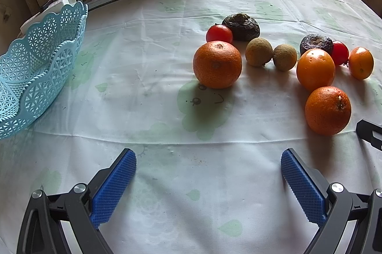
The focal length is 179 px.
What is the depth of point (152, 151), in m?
0.116
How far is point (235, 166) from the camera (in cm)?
11.0
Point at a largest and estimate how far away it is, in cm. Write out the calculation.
Location: (217, 64)
Edge pixels: (192, 64), (242, 64)
Size in the image = 242 - 192 = 50 px
Actual size ~ 3.7 cm
Depth = focal length * actual size / size in the image = 179 * 3.7 / 50 = 13.2 cm
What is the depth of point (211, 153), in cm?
11.6
